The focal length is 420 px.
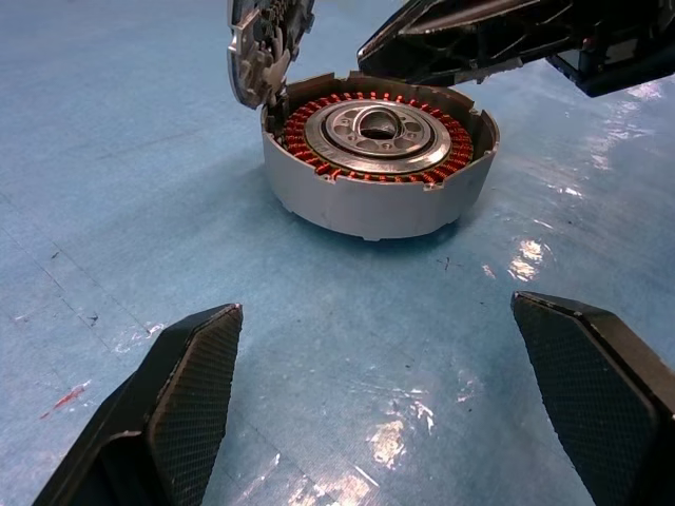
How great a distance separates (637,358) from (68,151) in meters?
0.199

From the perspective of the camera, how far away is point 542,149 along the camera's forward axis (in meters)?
0.220

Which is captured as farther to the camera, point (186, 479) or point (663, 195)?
point (663, 195)

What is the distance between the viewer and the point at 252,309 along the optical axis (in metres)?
0.129

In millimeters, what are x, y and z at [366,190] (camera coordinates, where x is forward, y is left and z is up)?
(127, -9, 21)

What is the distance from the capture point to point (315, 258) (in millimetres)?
146

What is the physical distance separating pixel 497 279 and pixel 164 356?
0.387 ft

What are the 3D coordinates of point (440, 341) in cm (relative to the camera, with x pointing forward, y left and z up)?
(12.9, -3.2, -2.6)

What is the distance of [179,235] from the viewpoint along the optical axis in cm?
14.5

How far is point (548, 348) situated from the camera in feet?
0.291

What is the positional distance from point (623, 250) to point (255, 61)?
16.2 cm

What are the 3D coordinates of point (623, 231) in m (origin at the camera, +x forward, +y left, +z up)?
(0.180, -0.125, 0.012)

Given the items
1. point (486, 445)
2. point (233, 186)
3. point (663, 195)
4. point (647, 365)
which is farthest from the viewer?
point (663, 195)

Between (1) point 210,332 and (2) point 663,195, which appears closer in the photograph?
(1) point 210,332

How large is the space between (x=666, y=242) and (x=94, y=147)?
9.82 inches

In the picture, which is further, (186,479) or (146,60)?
(146,60)

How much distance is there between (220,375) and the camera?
90mm

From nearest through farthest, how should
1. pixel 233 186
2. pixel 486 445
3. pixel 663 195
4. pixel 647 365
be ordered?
pixel 647 365 < pixel 486 445 < pixel 233 186 < pixel 663 195

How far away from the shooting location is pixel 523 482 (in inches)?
4.09

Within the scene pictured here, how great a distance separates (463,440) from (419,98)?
138 millimetres

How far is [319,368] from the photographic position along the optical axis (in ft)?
0.388

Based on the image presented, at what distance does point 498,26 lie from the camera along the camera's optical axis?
114mm

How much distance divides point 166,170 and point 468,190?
0.390 feet
